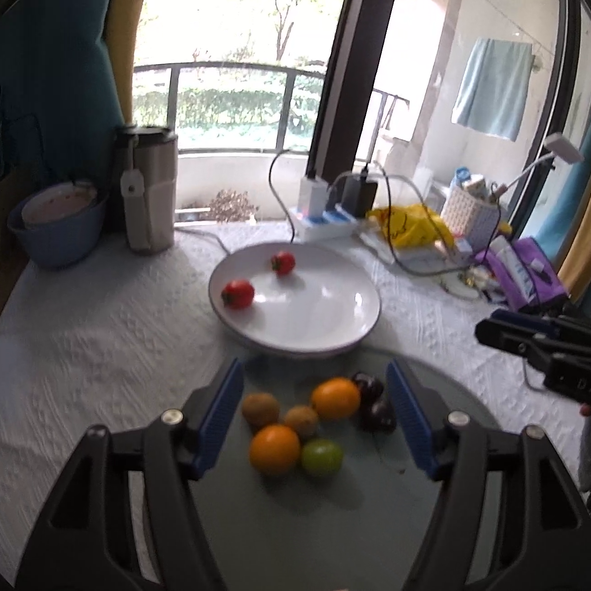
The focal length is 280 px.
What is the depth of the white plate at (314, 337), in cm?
28.0
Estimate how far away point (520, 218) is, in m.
0.819
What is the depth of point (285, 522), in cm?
13.8
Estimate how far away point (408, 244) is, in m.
0.402
